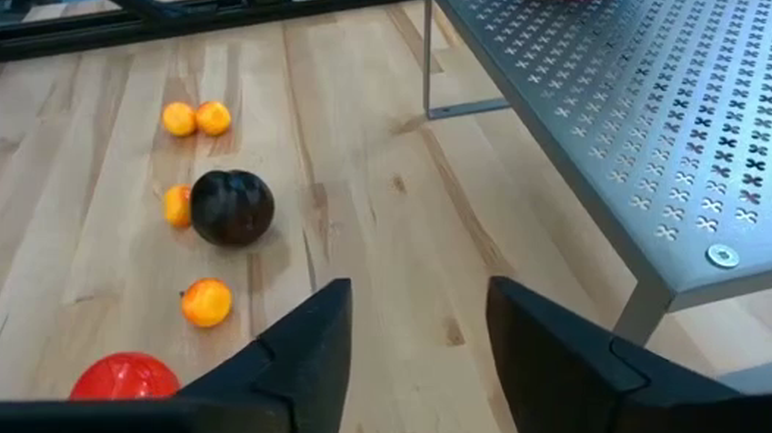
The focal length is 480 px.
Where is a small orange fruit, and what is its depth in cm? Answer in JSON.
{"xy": [206, 298], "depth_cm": 30.3}
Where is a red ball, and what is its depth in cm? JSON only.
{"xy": [128, 376], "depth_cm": 24.7}
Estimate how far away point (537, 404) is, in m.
0.08
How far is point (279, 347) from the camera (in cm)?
7.1
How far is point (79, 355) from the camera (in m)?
0.31
